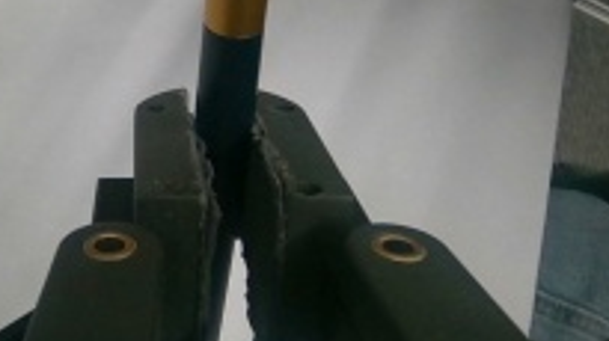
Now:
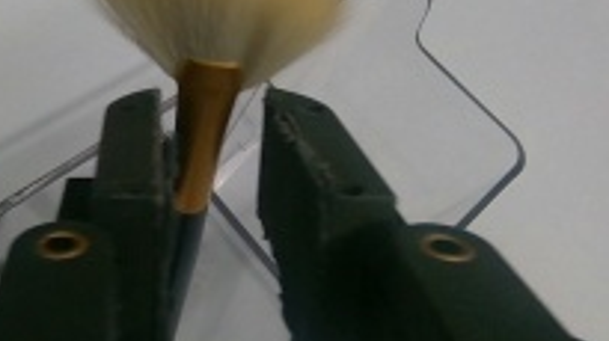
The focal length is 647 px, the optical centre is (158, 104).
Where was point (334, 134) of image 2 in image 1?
on the gripper
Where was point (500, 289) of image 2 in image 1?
on the gripper
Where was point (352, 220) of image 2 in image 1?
on the gripper
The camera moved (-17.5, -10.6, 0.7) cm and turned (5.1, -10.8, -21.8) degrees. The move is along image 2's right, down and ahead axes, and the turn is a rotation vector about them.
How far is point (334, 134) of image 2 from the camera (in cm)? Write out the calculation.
In image 1: it moves with the camera, so can't triangulate
Depth ≈ 9.4 cm
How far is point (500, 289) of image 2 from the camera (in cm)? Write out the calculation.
In image 1: it moves with the camera, so can't triangulate
Depth ≈ 6.5 cm
